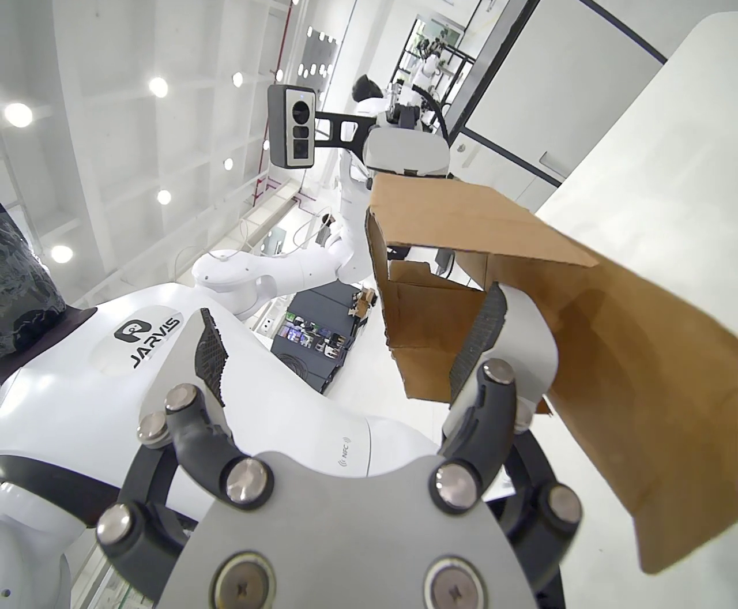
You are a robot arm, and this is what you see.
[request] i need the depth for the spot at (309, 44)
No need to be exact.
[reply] 574 cm
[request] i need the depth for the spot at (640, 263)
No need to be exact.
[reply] 33 cm
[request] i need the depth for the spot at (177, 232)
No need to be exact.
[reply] 527 cm
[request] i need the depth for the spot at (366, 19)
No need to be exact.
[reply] 533 cm
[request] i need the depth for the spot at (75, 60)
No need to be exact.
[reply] 258 cm
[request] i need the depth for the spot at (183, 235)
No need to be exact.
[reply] 547 cm
